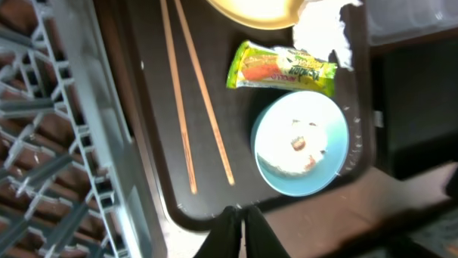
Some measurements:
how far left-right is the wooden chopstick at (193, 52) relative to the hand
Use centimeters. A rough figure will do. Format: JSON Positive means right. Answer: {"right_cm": -5}
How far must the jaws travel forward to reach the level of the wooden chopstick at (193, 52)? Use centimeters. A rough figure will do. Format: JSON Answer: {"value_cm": 21}
